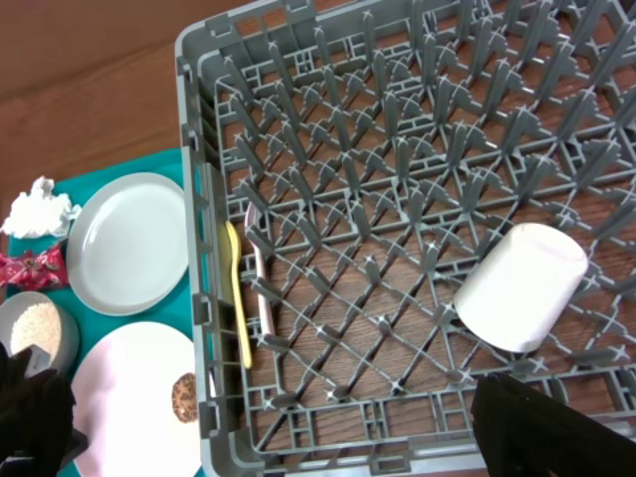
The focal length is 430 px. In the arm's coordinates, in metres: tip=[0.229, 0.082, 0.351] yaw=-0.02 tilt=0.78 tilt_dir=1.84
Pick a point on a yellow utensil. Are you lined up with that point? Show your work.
Yellow utensil: pixel (229, 227)
Spot straight below the gripper: (371, 378)
Gap right in the image ≈ -0.142 m
Gap up in the image ≈ 0.158 m
Image right, in the arm's axes = (cos(yaw), sin(yaw)) = (cos(-0.02), sin(-0.02)) = (1.000, -0.020)
Image up, in the arm's axes = (-sin(yaw), cos(yaw)) = (0.020, 1.000)
Move = gap right × image right + gap up × image up = -0.142 × (1.000, -0.020) + 0.158 × (0.020, 1.000) = (-0.139, 0.161) m
New position = tip + move = (0.229, 0.082) + (-0.139, 0.161) = (0.090, 0.243) m
Length of the move = √((-0.139)² + 0.161²) = 0.213 m
Lined up (within 0.02 m)? 0.213 ≥ 0.02, so no
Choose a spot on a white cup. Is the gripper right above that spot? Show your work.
White cup: pixel (516, 292)
Spot straight below the gripper: (371, 378)
Gap right in the image ≈ 0.118 m
Gap up in the image ≈ 0.064 m
Image right, in the arm's axes = (cos(yaw), sin(yaw)) = (cos(-0.02), sin(-0.02)) = (1.000, -0.020)
Image up, in the arm's axes = (-sin(yaw), cos(yaw)) = (0.020, 1.000)
Move = gap right × image right + gap up × image up = 0.118 × (1.000, -0.020) + 0.064 × (0.020, 1.000) = (0.119, 0.062) m
New position = tip + move = (0.229, 0.082) + (0.119, 0.062) = (0.348, 0.144) m
Length of the move = √(0.119² + 0.062²) = 0.134 m
Lined up (within 0.02 m)? 0.134 ≥ 0.02, so no
